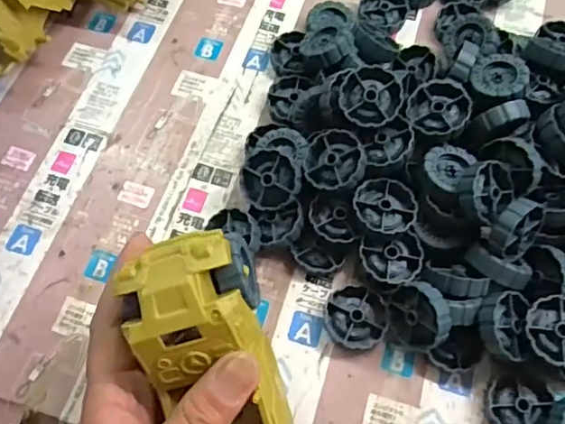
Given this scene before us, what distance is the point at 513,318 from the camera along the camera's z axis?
326 mm

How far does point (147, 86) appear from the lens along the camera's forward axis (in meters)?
0.428

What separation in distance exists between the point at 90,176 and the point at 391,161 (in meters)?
0.211

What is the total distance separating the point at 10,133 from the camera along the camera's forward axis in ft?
1.364

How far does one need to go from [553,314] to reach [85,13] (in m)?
0.416

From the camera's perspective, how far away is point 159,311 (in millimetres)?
238

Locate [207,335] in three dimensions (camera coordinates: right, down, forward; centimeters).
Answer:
(-3.2, 5.3, 23.9)

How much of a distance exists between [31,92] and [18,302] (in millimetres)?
169

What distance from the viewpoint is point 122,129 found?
41.3cm

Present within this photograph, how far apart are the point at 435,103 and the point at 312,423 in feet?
0.698

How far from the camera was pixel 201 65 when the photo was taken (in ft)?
1.429

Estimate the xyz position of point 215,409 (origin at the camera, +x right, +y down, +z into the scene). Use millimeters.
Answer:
(-28, 82, 233)

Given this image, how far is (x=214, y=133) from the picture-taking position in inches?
16.13

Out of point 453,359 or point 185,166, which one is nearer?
point 453,359

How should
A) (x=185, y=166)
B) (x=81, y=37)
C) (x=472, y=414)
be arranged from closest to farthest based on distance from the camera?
(x=472, y=414), (x=185, y=166), (x=81, y=37)

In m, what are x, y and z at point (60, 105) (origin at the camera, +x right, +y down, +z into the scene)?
(-0.171, -0.082, 0.425)

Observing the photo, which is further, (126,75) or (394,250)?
(126,75)

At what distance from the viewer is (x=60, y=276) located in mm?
366

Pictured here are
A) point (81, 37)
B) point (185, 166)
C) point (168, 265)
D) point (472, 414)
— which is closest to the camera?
point (168, 265)

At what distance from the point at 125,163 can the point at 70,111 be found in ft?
0.225

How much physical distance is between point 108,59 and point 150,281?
0.263 metres

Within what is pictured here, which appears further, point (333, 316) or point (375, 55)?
point (375, 55)

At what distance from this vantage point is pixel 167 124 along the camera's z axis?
0.413 m
